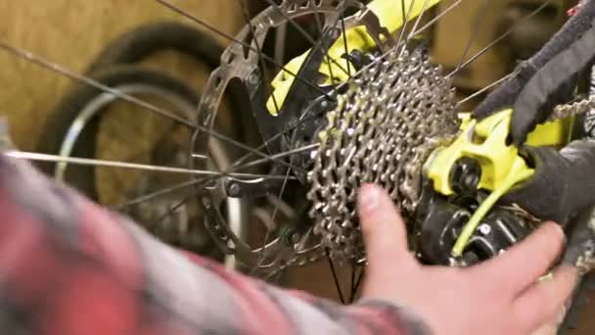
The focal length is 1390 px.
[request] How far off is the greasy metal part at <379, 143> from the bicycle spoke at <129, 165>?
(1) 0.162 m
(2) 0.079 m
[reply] 1
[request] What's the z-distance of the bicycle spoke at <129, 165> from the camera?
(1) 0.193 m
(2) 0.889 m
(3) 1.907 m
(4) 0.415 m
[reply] 2
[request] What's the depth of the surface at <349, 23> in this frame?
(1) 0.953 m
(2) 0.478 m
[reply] 1
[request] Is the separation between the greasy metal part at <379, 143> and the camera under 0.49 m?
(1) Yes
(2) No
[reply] 2
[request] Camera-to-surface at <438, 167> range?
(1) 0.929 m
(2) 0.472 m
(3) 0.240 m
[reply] 1
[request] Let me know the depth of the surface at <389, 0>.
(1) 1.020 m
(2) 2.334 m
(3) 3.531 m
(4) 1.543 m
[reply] 1
